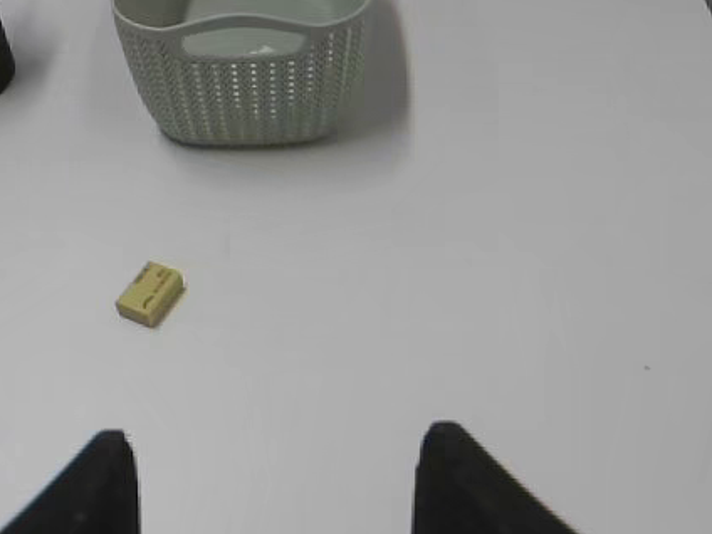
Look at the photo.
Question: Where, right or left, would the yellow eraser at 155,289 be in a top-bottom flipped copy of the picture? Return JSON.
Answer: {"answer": "left"}

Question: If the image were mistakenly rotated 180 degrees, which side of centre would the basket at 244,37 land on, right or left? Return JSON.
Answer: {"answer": "right"}

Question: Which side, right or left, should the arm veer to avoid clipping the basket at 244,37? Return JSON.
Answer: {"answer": "right"}

